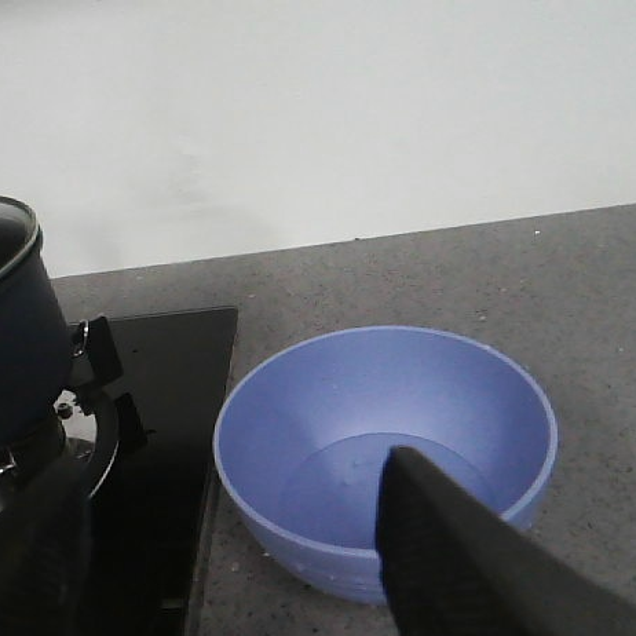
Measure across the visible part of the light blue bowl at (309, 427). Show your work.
Physical size ~ 14.6 cm
Opposite edges: (246, 522), (527, 374)
Apparent size = sqrt((527 - 246)**2 + (522 - 374)**2) = 318 px
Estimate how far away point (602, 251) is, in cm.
52.6
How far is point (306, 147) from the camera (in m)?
0.582
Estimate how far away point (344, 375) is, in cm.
38.9
